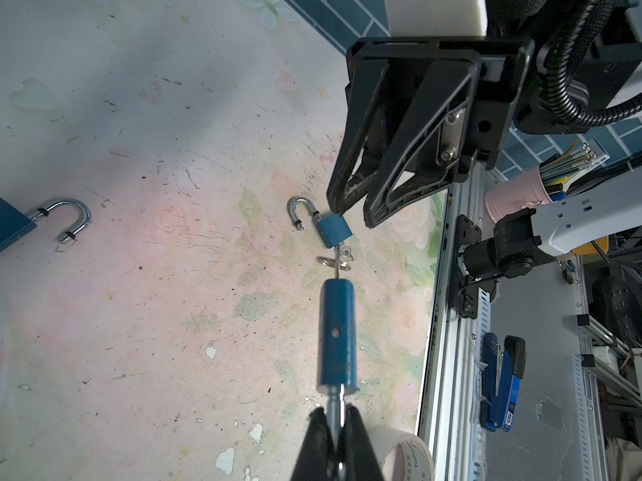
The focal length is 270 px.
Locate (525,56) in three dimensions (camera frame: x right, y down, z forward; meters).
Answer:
(0.092, -0.077, 0.124)

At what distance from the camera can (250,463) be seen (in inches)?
10.53

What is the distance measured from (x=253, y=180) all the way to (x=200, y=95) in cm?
12.0

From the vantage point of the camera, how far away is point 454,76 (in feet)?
0.420

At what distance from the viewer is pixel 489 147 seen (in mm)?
150

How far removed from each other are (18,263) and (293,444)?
0.304 m

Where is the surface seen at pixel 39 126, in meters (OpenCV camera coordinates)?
(-0.269, -0.102, 0.283)

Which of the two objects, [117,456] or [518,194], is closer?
[117,456]

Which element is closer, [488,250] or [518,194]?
[488,250]

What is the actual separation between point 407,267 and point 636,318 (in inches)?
53.25

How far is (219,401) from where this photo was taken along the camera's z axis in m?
0.273

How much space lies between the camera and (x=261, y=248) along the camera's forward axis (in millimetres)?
345

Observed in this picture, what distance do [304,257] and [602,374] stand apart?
845 millimetres

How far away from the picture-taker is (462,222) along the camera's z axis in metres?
0.550

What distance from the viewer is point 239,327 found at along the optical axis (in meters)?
0.304

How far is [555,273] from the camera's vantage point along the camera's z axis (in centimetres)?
70.1

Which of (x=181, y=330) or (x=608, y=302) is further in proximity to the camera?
(x=608, y=302)

